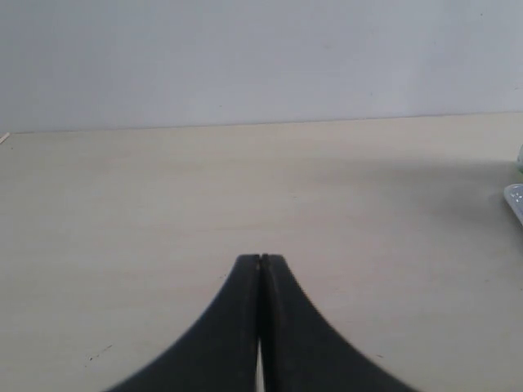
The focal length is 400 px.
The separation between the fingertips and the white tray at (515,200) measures 44.2 centimeters.
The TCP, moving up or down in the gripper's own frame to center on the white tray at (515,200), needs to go 11.2 centimeters down.
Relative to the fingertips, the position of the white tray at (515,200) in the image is higher.
